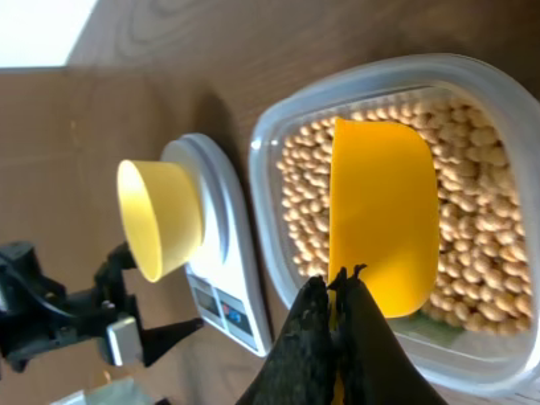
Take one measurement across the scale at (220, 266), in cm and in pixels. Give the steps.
Physical size ≈ 22.2 cm
Edge pixels: (192, 134), (238, 342)
Size in pixels = √((238 − 192)² + (342 − 134)²) = 213 px
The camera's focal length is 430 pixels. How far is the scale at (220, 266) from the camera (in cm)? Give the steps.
Distance from the camera = focal length × physical size / size in pixels = 430 × 22.2 / 213 = 44.8 cm
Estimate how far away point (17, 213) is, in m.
1.00
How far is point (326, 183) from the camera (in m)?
0.21
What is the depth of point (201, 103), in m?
0.45
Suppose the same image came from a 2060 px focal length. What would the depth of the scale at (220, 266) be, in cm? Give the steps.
Distance from the camera = focal length × physical size / size in pixels = 2060 × 22.2 / 213 = 214.7 cm
